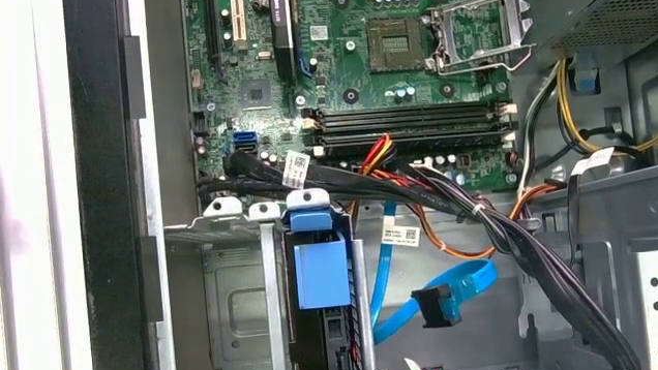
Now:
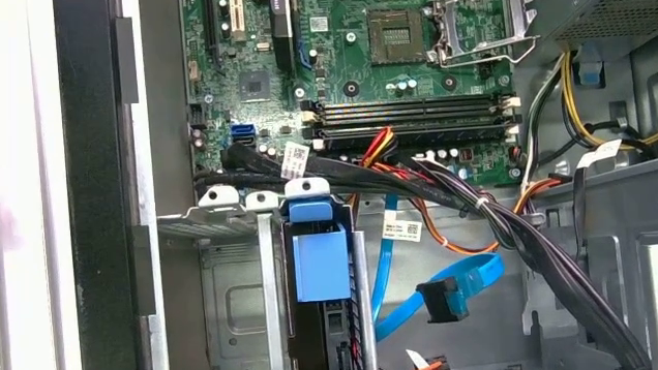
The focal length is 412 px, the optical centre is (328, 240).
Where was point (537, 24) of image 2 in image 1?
[533, 32]
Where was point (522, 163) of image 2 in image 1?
[519, 169]
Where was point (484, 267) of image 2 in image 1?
[478, 273]
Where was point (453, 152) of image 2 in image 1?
[451, 158]
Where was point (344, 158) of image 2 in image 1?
[343, 165]
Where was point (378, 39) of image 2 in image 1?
[377, 47]
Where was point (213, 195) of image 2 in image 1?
[217, 206]
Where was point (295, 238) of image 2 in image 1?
[296, 247]
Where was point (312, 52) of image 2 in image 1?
[313, 60]
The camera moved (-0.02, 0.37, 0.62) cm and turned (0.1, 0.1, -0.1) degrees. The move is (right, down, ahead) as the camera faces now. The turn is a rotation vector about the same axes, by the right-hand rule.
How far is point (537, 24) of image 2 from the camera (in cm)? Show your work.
In image 1: (533, 32)
Lens distortion: small
With the camera's turn undone = (533, 32) rotated by (-0.1, -0.1, 0.1) degrees = (532, 33)
Parallax in y = 33 − 24 = 9 px, too small to triangulate
Estimated depth ≈ 28.5 cm
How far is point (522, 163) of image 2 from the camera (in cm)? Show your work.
In image 1: (519, 169)
Lens distortion: small
With the camera's turn undone = (519, 169) rotated by (-0.1, -0.1, 0.1) degrees = (518, 170)
Parallax in y = 170 − 163 = 7 px, too small to triangulate
Estimated depth ≈ 30.5 cm
